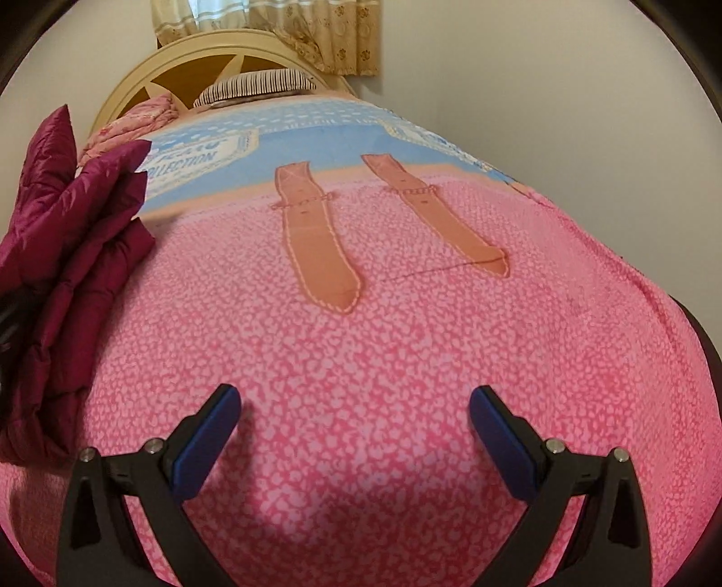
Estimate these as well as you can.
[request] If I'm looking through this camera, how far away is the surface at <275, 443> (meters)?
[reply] 0.108 m
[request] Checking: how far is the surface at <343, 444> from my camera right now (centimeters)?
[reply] 10.9 cm
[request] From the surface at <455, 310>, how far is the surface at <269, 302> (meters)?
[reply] 0.112 m
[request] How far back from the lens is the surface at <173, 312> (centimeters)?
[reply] 15.5 cm
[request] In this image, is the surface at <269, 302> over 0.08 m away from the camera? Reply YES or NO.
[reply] YES
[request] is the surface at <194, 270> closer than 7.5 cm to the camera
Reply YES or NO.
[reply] NO
